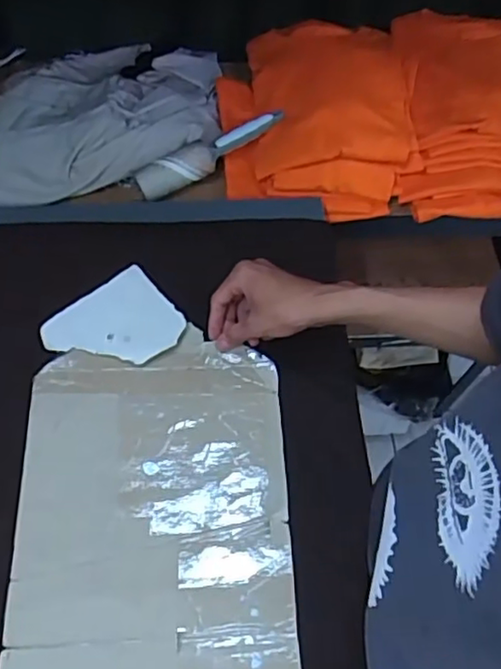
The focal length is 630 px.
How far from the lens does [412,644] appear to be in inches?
16.25

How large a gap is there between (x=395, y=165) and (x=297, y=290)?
328 millimetres

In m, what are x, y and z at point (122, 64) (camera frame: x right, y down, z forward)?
(-0.200, -0.422, 0.969)

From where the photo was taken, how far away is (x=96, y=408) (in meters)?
0.655

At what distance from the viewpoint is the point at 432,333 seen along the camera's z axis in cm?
57.3

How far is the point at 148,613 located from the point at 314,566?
0.532ft

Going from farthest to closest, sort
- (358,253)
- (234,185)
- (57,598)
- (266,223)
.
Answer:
(358,253)
(234,185)
(266,223)
(57,598)

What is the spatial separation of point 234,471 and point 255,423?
0.054 meters

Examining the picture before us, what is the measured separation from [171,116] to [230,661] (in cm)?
67.2

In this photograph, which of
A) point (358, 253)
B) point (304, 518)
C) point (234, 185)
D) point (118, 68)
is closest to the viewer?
point (304, 518)

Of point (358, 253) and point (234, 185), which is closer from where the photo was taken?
point (234, 185)

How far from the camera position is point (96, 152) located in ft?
2.710

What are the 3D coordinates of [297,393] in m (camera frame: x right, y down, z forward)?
(0.050, 0.063, 0.681)

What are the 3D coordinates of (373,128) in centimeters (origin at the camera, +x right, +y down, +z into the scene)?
(16.1, -27.1, 81.8)

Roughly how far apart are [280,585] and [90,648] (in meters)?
0.172

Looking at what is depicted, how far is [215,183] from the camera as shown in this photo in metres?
0.874

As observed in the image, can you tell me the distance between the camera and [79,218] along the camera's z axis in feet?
2.525

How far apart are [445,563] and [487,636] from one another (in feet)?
0.205

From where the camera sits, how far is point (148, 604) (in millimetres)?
576

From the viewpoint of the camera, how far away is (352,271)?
4.117 ft

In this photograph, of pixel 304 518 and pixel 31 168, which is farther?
pixel 31 168

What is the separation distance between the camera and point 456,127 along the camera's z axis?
846 millimetres

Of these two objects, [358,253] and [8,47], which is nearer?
[8,47]
